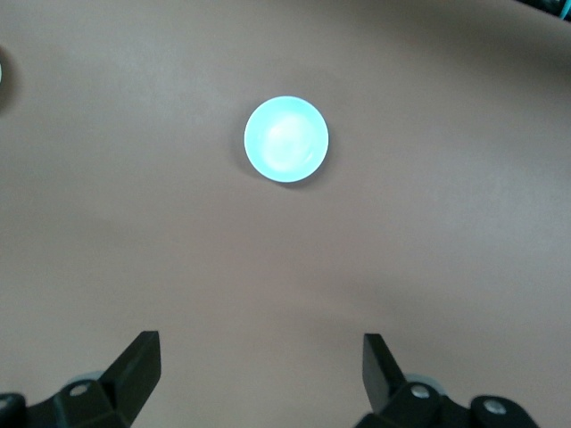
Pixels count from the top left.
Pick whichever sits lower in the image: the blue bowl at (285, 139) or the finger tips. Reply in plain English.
In the image, the finger tips appear lower than the blue bowl at (285, 139).

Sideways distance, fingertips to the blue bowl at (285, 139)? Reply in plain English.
The side-to-side move that centers the gripper on the blue bowl is 0.5 inches right.

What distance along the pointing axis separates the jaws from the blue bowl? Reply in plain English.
Along where the gripper points, the separation between its tips and the blue bowl is 15.1 inches.

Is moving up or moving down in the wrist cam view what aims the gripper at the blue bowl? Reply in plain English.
Per the wrist feed, pointing the jaws at the blue bowl needs a move up.

